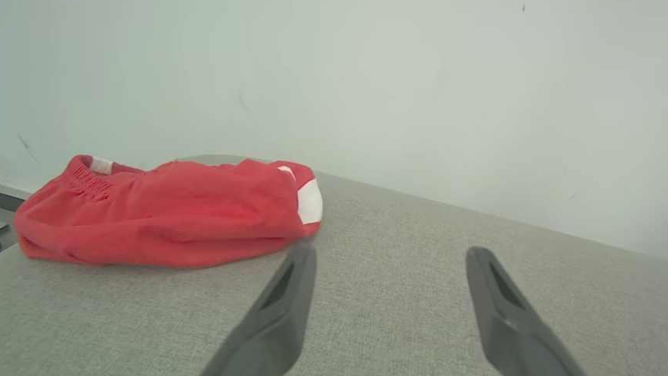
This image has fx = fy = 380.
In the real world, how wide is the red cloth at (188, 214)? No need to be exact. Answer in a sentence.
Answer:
I'd estimate 77 mm.
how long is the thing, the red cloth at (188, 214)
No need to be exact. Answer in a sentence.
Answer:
I'd guess 233 mm.
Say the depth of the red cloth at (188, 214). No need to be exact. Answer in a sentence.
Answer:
It's roughly 266 mm from the lens.
